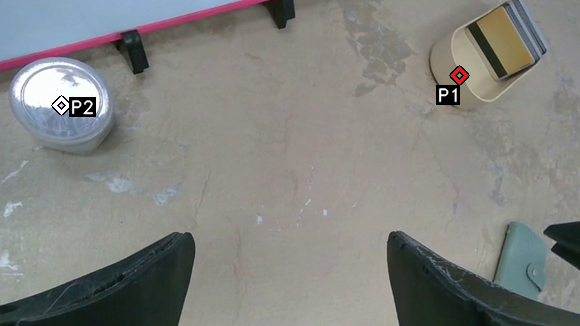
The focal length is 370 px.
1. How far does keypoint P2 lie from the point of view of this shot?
24.6 cm
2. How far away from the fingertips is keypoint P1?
38.6 cm
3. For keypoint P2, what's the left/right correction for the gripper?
15.8 cm left
